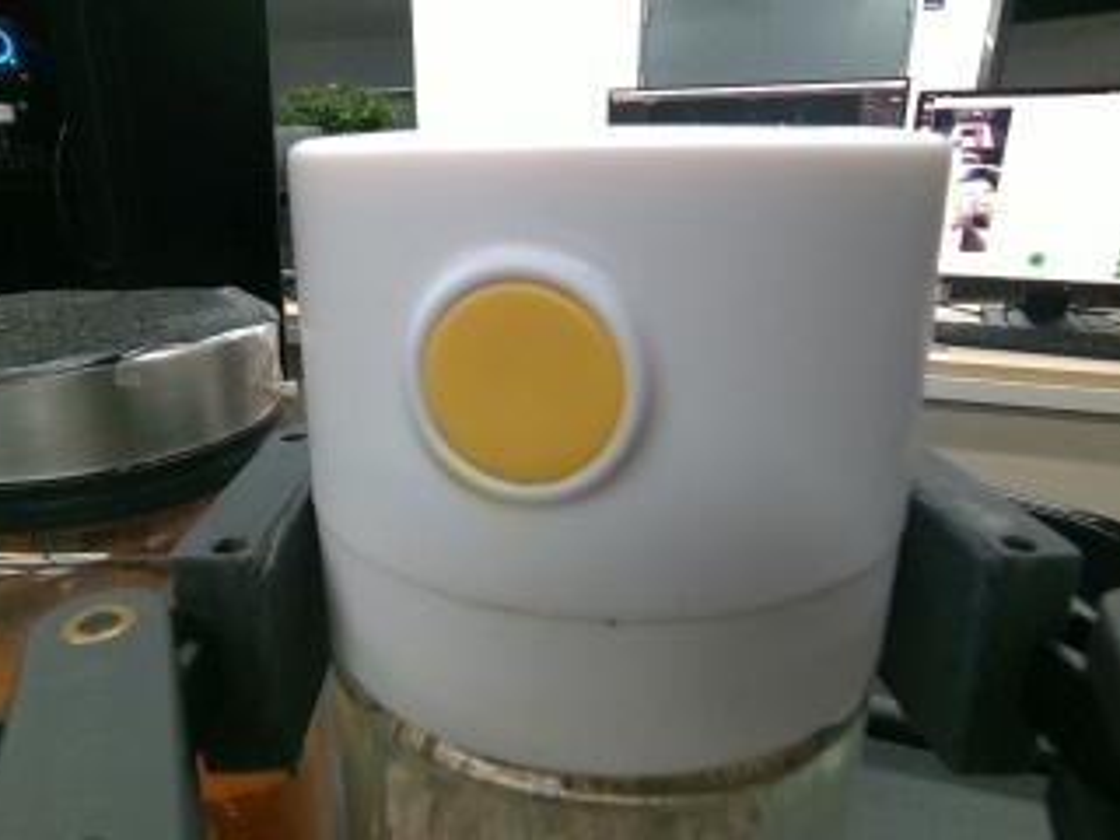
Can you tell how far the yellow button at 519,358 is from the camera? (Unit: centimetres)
5.8 cm
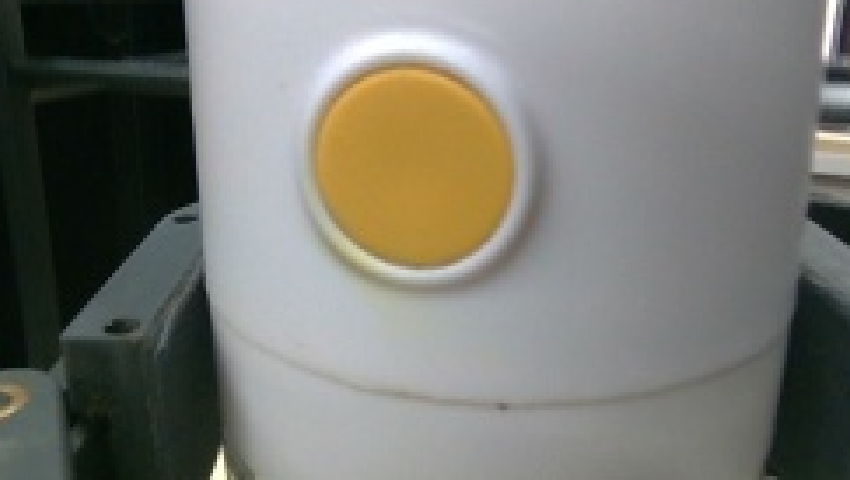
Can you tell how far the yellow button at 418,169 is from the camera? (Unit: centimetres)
5.8 cm
